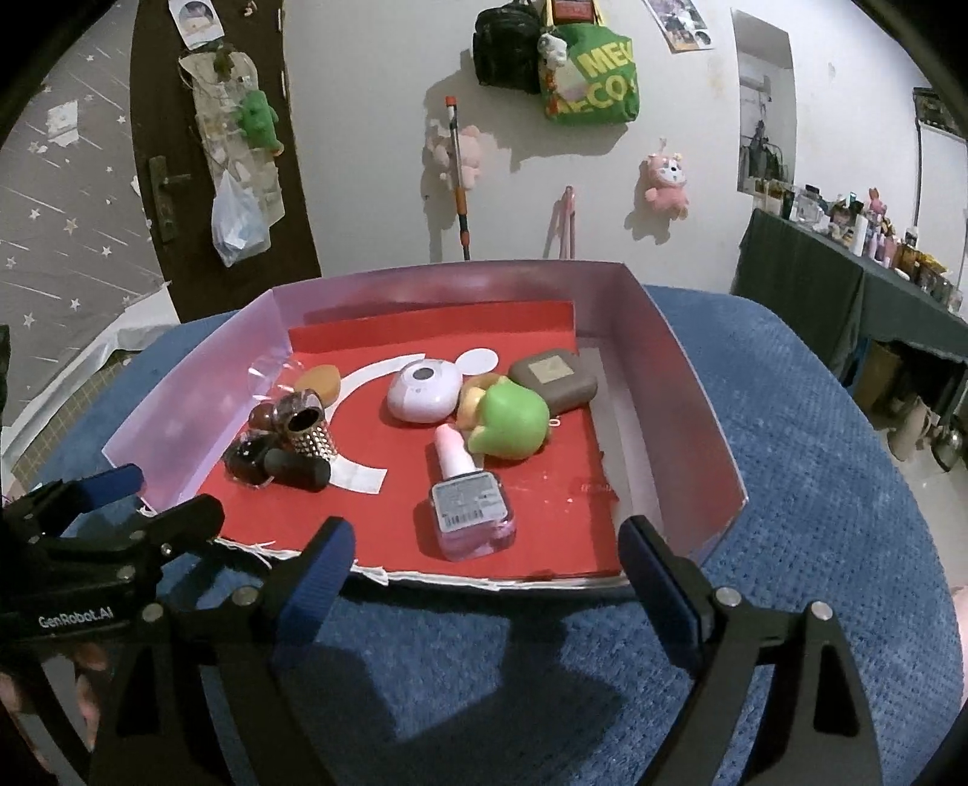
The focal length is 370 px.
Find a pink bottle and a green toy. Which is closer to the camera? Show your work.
Pink bottle: pixel (472, 508), depth: about 15.4 cm
Green toy: pixel (512, 413), depth: about 18.1 cm
Comparison: 15.4 < 18.1
Answer: pink bottle
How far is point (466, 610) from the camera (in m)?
0.140
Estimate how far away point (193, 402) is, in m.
0.211
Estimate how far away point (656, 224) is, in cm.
116.5
